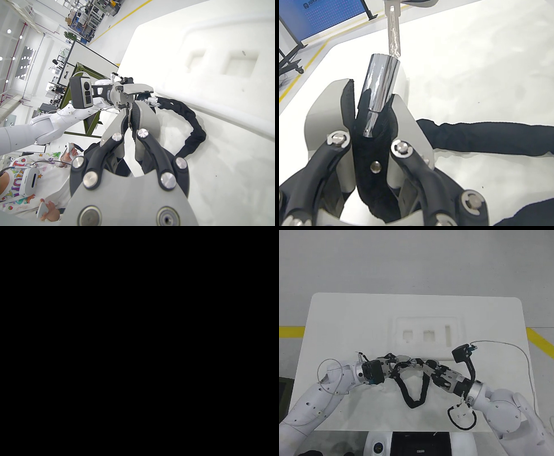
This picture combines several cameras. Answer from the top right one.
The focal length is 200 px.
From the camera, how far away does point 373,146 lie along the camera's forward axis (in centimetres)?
10.9

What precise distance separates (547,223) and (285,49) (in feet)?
12.455

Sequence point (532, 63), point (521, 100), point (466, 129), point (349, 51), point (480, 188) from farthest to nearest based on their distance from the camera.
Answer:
point (349, 51), point (532, 63), point (521, 100), point (466, 129), point (480, 188)

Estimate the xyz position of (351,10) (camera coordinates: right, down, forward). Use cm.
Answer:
(-99.1, -162.6, 285.9)

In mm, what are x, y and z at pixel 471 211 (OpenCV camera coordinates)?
(19, 34, 75)

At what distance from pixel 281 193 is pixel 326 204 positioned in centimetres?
1.7

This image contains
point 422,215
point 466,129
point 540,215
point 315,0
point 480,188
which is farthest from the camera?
point 315,0

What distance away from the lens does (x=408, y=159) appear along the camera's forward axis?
0.284 feet

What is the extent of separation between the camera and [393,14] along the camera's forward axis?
124 millimetres

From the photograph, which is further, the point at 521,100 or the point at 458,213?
the point at 521,100

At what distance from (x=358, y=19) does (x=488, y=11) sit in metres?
3.107

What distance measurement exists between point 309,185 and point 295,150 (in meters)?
0.236

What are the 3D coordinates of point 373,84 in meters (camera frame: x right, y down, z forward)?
(-0.025, -0.017, 0.115)

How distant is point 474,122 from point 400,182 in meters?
0.175

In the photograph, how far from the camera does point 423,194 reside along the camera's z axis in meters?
0.075

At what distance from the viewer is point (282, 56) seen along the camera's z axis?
269.3 cm

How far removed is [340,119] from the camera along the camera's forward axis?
96mm

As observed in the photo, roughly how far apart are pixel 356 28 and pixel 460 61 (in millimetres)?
2954

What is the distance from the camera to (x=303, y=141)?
0.884ft

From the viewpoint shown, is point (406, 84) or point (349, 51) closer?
point (406, 84)

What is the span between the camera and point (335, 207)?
0.081 meters

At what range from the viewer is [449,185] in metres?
0.086
